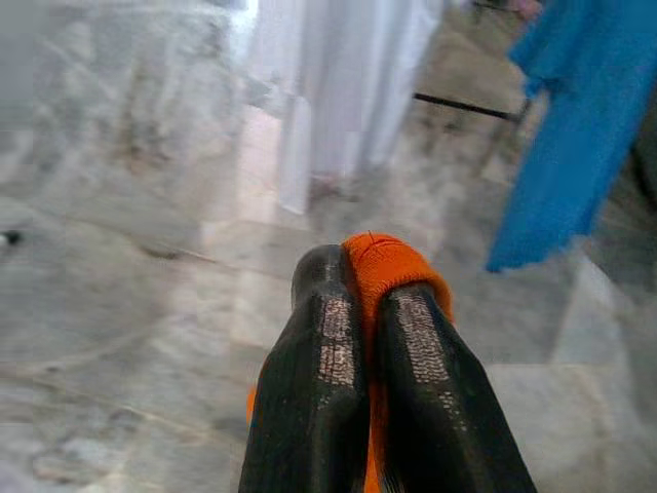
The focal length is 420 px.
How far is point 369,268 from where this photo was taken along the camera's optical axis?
0.081 metres

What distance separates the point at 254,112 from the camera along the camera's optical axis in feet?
3.508

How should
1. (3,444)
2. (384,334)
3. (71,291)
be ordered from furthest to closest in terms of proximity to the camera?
(71,291) > (3,444) > (384,334)

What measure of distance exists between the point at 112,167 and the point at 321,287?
3.225ft

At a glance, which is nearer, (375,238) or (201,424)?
(375,238)

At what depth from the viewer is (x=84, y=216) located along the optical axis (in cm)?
84.1

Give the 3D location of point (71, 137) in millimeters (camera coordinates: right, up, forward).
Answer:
(-597, 253, 938)

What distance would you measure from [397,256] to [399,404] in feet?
0.100

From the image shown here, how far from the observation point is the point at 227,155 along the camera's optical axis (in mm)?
973

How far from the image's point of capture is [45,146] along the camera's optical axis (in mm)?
914

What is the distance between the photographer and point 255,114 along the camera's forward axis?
1.065 metres

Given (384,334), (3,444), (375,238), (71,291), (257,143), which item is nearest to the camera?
(384,334)

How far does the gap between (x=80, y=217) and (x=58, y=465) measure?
0.464 metres

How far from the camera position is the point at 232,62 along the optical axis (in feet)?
3.853

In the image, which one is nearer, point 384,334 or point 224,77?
point 384,334

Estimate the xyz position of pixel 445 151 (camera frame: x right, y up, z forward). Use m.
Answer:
(0.295, 0.251, 1.080)

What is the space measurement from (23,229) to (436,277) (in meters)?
0.971

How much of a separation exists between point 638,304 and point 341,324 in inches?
42.52

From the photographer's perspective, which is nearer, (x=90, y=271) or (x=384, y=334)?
(x=384, y=334)

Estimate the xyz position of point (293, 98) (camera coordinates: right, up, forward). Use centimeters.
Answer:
(-5.9, 22.7, 62.6)

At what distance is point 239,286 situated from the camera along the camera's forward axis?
808mm

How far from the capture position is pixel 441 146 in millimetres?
1091

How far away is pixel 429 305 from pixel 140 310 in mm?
804
